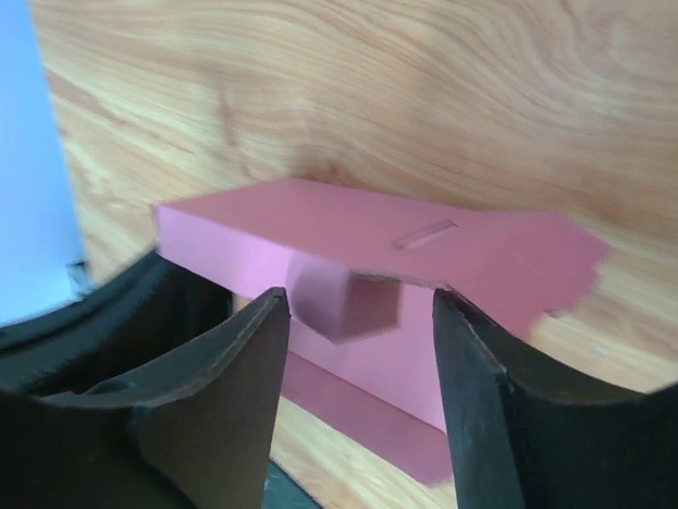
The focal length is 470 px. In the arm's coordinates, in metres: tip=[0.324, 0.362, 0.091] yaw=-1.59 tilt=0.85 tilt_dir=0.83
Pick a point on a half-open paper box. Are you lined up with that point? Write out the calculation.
Half-open paper box: at (358, 247)
Where the gripper would land, going straight down: (343, 301)
Error right in the picture: about -0.006 m (measured in the arm's xy plane; from this camera angle, the point appears right of the landing spot)
Error up in the picture: about 0.013 m
Picture right, in the arm's axes = (cos(yaw), sin(yaw)) = (cos(-1.59), sin(-1.59)) = (-0.019, -1.000)
Picture up, in the arm's axes = (-sin(yaw), cos(yaw)) = (1.000, -0.019)
Move = error right * picture right + error up * picture up = -0.006 * (-0.019, -1.000) + 0.013 * (1.000, -0.019) = (0.013, 0.006) m
New position = tip + move = (0.324, 0.362) + (0.013, 0.006) = (0.337, 0.368) m
Distance to move = sqrt(0.013^2 + 0.006^2) = 0.014 m
Lined up (within 0.02 m)? 0.014 < 0.02, so yes
